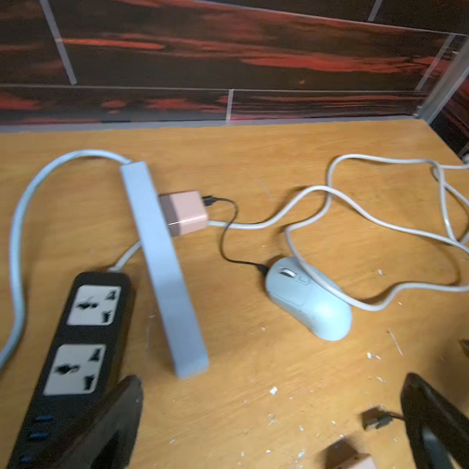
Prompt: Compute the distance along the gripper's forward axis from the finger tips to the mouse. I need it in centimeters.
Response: 15.7

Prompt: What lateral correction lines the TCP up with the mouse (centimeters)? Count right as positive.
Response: 4.4

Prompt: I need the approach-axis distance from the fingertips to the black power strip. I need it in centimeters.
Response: 8.6

